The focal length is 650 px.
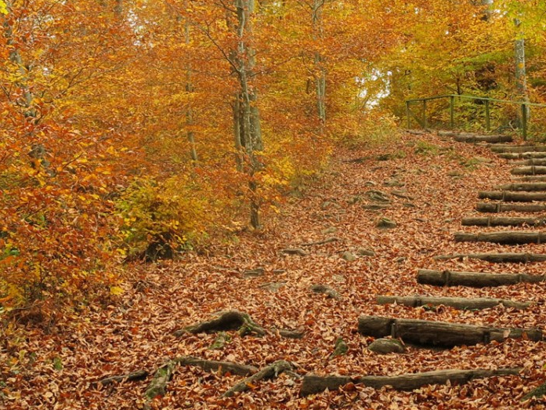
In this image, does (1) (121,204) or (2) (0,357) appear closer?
(2) (0,357)

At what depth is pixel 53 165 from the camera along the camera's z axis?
26.5 feet

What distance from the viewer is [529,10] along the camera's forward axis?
12.8 meters

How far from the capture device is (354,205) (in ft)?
45.1

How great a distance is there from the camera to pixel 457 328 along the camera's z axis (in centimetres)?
623

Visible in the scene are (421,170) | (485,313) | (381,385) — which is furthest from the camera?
(421,170)

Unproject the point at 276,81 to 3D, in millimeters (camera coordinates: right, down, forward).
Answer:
(121, -2852, 14994)

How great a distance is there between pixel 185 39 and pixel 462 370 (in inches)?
372

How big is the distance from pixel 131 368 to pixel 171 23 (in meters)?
8.58

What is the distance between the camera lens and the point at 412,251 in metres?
10.2

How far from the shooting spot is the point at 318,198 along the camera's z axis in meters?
14.3

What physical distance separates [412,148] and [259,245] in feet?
26.0

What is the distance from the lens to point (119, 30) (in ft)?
32.8

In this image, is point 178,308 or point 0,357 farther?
point 178,308

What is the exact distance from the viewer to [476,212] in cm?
1191

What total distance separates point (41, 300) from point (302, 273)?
3572mm

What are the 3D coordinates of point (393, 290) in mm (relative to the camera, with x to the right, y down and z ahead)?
(1535, 1064, 8214)

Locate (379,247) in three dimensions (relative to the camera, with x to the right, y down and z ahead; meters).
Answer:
(1.77, 0.68, 10.68)

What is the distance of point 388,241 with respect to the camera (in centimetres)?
1103

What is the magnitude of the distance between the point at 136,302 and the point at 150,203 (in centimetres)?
233

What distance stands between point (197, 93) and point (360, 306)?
6543 mm

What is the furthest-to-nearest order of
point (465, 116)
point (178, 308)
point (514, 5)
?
1. point (465, 116)
2. point (514, 5)
3. point (178, 308)
